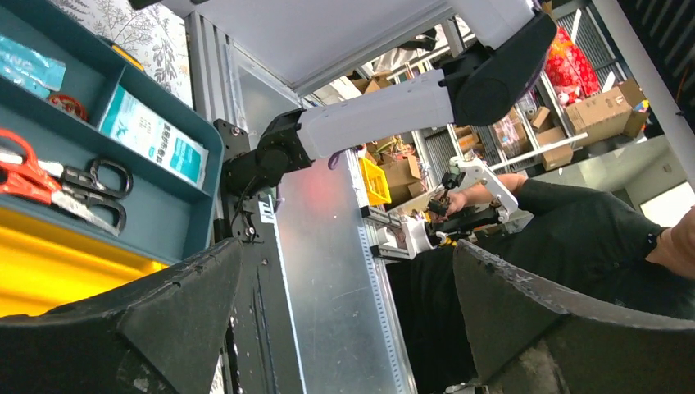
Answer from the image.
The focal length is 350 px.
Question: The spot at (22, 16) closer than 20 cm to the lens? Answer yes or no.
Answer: No

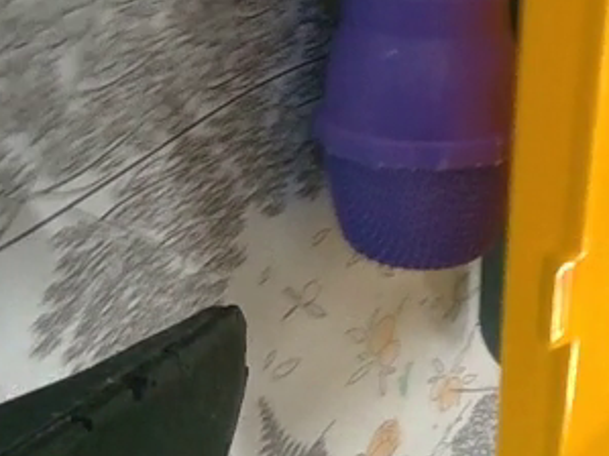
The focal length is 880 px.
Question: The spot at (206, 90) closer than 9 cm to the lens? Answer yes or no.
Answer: No

